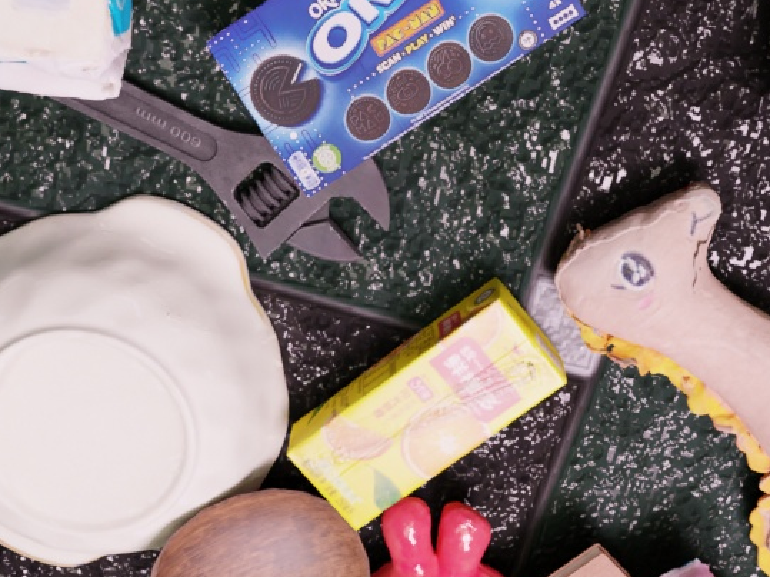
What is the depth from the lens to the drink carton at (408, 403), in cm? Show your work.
Edges: (313, 486), (537, 324)
Physical size parallel to the image plane ≈ 13.8 cm
Size in the image = √((537 - 313)² + (486 - 324)²) = 276 px
Focal length ≈ 1310 px
Distance from the camera = focal length · physical size / size in the image = 1310 · 13.8 / 276 = 65.5 cm
